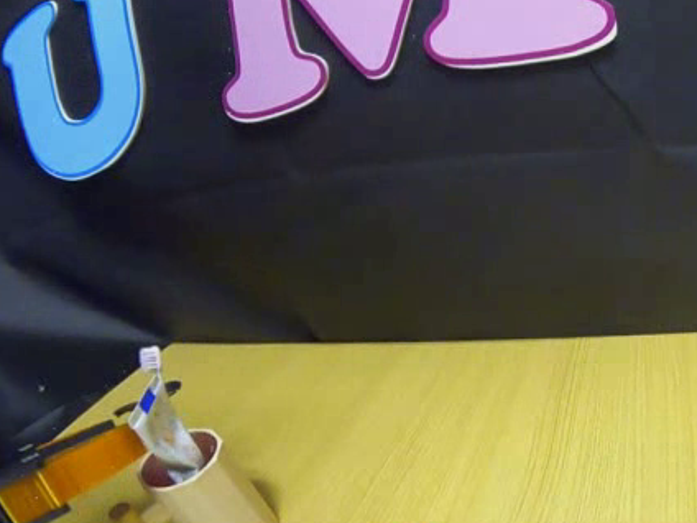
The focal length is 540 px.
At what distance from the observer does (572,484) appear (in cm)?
31.6

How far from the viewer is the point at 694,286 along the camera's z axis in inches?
16.19

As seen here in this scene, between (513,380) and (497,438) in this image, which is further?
(513,380)

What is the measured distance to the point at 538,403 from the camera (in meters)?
0.42

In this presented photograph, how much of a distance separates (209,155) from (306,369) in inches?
11.66

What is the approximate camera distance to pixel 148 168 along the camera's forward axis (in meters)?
0.61

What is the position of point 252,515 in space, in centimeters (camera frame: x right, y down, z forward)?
(-8.8, 20.4, 35.1)

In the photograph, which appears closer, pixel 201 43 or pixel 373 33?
pixel 373 33

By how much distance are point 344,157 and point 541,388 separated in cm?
30.9

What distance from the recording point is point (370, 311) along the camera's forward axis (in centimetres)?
60.5

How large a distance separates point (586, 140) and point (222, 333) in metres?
0.56

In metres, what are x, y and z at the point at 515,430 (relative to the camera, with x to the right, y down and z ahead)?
(0.132, 0.158, 0.398)

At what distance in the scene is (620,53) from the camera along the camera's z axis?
342mm

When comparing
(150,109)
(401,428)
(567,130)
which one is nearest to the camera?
(567,130)

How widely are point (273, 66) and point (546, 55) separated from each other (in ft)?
0.82

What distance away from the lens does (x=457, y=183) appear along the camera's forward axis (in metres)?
0.47

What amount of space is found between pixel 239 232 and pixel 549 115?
372 millimetres

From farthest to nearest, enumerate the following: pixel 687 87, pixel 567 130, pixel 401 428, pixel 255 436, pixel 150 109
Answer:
pixel 150 109
pixel 255 436
pixel 401 428
pixel 567 130
pixel 687 87

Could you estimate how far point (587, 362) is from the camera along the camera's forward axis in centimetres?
45.7

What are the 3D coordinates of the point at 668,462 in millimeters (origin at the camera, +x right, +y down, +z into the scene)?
(217, 164, 297)

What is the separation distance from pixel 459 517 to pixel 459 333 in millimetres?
274

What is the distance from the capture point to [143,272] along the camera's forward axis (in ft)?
2.40

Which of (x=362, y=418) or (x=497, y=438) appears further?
(x=362, y=418)
